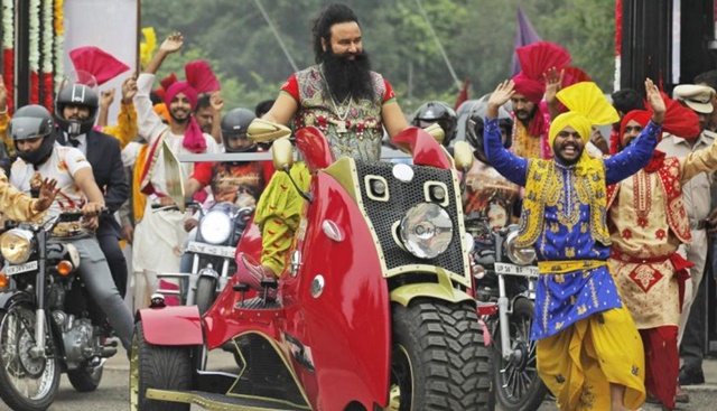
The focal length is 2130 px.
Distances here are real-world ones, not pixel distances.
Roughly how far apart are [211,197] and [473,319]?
21.5ft

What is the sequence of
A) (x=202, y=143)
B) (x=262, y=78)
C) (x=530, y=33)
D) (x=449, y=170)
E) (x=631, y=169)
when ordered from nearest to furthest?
(x=449, y=170)
(x=631, y=169)
(x=202, y=143)
(x=530, y=33)
(x=262, y=78)

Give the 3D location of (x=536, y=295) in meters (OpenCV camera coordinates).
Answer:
(0.91, 0.46, 10.94)

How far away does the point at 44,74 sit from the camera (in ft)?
55.4

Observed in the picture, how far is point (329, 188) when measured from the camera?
348 inches

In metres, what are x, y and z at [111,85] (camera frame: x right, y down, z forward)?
(-2.02, -0.98, 17.44)

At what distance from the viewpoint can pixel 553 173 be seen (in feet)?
34.9

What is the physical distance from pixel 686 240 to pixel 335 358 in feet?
11.3

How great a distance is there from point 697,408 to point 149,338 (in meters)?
3.62

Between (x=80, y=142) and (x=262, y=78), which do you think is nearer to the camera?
(x=80, y=142)

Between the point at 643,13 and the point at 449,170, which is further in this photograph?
the point at 643,13

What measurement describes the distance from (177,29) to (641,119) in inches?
1072

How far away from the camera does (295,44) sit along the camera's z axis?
38.3 m

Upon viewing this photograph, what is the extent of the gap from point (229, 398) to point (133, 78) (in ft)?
19.3

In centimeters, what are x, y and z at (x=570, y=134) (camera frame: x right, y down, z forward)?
(105, -35, 1059)

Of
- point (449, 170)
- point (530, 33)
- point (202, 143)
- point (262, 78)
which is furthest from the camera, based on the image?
point (262, 78)

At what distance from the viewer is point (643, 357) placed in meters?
10.7

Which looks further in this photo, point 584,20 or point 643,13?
point 584,20

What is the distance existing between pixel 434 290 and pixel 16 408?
12.7 ft

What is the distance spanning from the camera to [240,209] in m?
13.4

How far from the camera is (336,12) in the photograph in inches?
390

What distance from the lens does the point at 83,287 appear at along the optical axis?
12.7 m

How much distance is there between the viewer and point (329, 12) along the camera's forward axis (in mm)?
9906
